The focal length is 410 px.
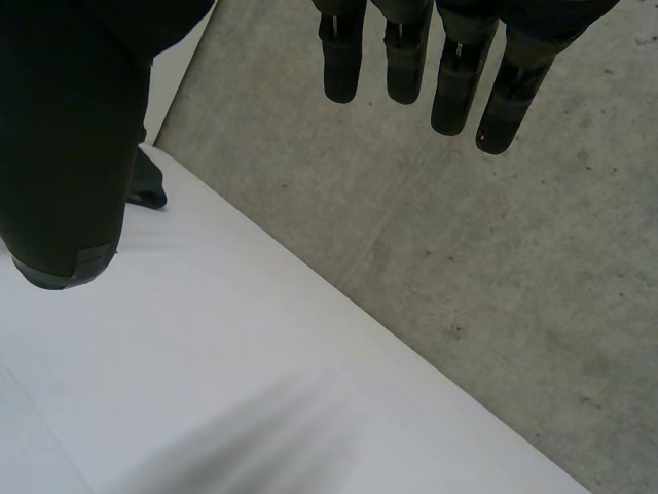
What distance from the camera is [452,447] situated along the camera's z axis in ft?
1.61

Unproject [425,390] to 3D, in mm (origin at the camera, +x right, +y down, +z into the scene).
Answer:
(145, 213, 587)

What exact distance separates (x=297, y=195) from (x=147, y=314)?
0.45 meters

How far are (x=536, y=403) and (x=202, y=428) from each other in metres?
0.53

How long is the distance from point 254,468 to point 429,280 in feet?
1.52

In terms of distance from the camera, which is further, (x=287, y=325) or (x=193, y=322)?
(x=287, y=325)

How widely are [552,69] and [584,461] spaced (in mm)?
588

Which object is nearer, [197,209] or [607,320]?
[607,320]

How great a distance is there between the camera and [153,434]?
0.944 ft

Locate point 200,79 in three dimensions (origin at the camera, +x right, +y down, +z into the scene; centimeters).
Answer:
(-27.9, -36.8, 90.5)

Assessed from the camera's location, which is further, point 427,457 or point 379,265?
point 379,265

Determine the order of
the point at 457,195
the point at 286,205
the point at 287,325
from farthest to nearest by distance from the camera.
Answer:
the point at 286,205 > the point at 457,195 > the point at 287,325

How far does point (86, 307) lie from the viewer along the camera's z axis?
361 mm

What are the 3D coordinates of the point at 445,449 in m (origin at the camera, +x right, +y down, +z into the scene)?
(0.143, 0.244, 0.477)

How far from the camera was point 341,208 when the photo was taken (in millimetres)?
761

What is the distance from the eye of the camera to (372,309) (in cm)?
73.6

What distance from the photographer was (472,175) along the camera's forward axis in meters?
0.66

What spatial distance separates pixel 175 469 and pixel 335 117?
2.092 ft

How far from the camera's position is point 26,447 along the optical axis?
0.778 feet

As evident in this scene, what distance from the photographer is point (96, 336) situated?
338 mm

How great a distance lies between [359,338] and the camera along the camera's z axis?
24.47 inches

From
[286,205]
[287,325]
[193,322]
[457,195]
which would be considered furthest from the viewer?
[286,205]

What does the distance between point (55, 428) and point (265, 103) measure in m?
0.70
